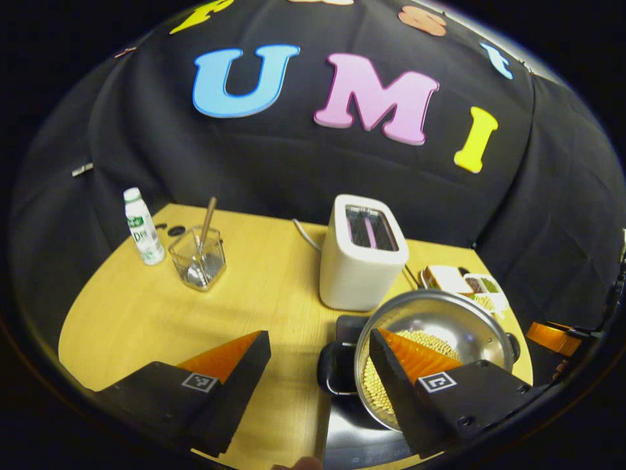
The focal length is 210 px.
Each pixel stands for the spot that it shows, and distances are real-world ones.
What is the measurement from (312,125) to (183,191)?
1.599 feet

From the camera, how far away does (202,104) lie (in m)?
0.445

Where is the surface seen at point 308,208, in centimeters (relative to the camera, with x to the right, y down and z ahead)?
(-1.6, -9.4, 64.6)

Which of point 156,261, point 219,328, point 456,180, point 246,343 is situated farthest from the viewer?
point 456,180

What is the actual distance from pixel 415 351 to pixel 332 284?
241 mm

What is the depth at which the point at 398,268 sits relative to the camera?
29.8 cm

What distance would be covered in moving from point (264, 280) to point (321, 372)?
0.853 ft

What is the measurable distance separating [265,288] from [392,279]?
0.247 metres

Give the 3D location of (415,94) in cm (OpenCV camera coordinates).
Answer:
(27.8, -44.3, 39.9)

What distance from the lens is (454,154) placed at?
505 mm

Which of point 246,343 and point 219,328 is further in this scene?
point 219,328

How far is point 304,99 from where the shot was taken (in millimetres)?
455

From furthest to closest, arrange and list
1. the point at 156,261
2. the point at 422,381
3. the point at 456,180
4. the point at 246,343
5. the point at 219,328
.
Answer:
1. the point at 456,180
2. the point at 156,261
3. the point at 219,328
4. the point at 246,343
5. the point at 422,381

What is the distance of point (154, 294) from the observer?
0.324m

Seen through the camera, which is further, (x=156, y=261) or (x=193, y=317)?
(x=156, y=261)

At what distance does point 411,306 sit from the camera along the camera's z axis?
249 millimetres

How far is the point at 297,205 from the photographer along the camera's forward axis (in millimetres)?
644

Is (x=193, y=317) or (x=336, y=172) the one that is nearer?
(x=193, y=317)

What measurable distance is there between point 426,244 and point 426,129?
420mm

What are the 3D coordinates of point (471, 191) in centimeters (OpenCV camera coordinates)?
(55.6, -17.9, 56.8)

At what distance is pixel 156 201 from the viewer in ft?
2.048

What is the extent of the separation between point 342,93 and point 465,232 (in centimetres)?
70.5

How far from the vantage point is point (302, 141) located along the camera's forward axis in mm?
531
